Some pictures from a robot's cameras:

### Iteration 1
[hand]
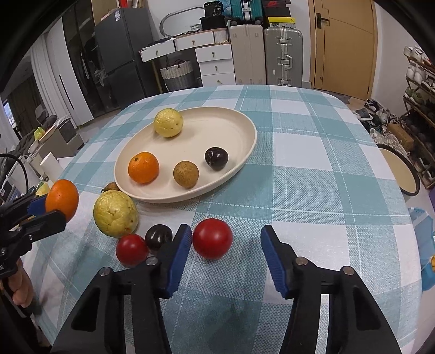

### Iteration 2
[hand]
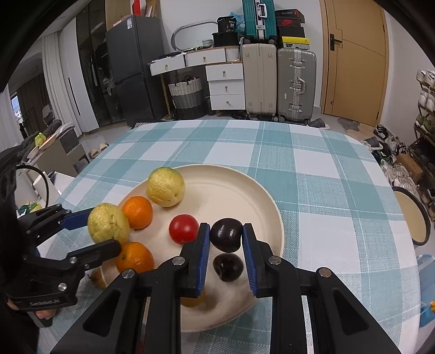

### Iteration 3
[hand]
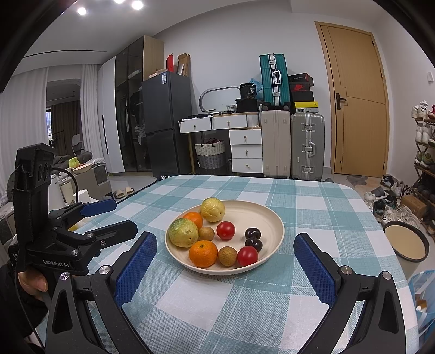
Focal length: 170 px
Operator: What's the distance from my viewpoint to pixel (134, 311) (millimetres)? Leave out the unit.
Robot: 135
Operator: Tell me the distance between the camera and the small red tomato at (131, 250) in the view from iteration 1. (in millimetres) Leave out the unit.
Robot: 112
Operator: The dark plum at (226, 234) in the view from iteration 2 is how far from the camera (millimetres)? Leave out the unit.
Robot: 109
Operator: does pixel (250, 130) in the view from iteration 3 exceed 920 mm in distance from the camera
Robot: Yes.
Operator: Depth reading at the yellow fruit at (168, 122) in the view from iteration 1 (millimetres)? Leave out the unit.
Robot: 214
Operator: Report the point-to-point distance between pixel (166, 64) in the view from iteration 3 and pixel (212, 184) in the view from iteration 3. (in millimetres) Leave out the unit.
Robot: 2284
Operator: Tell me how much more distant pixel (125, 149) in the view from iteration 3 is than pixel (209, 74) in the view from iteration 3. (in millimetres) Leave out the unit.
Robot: 567
